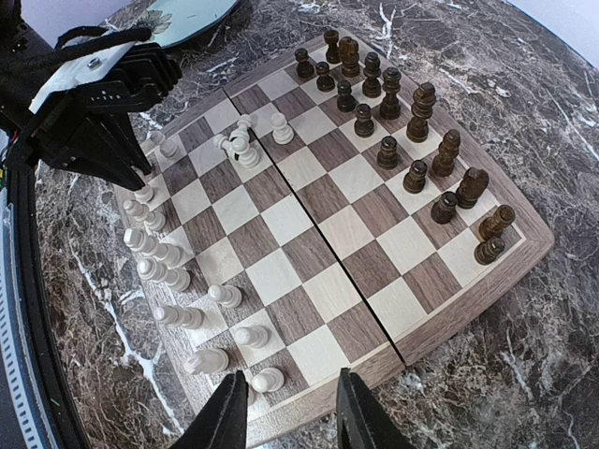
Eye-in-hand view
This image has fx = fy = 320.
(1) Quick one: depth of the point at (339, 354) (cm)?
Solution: roughly 19 cm
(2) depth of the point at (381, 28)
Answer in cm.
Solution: roughly 31 cm
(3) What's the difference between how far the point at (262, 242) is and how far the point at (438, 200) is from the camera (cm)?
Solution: roughly 4 cm
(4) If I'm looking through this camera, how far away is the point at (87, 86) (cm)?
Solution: roughly 13 cm
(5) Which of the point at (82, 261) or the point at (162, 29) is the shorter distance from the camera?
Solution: the point at (82, 261)
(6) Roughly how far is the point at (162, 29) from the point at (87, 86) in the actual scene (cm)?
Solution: roughly 38 cm
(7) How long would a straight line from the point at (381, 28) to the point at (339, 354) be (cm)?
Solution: roughly 34 cm
